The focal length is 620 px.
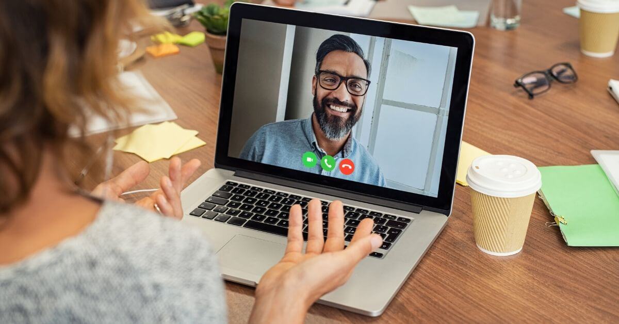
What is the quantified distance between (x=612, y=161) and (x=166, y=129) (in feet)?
2.77

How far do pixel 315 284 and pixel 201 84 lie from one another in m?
0.87

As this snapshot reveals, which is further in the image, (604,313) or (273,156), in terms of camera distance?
(273,156)

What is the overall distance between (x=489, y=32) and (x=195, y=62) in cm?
81

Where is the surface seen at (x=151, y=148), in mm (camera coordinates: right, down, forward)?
(-305, -26, 1190)

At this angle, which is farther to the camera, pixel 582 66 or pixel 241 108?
pixel 582 66

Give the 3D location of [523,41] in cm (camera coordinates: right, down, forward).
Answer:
(58, -33, 166)

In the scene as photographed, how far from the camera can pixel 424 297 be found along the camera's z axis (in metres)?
0.80

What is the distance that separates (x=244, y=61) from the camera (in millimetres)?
1046

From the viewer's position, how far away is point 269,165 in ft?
3.41

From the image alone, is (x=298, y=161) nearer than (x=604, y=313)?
No

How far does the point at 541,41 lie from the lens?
1.67 metres

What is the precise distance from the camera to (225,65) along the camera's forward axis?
1.05 meters

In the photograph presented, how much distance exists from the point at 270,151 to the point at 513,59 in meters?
0.83

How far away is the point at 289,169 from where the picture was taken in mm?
1024

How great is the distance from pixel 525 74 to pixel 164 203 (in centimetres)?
97

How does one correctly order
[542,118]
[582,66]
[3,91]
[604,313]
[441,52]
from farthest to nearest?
[582,66]
[542,118]
[441,52]
[604,313]
[3,91]

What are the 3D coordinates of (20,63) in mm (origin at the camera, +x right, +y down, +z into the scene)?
(-201, -69, 429)

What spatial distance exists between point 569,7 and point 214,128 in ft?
4.02

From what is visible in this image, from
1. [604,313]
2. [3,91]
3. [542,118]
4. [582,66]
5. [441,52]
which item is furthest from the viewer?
[582,66]

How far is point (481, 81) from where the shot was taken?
1461mm

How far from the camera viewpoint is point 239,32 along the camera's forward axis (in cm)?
105

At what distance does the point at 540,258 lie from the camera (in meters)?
0.88
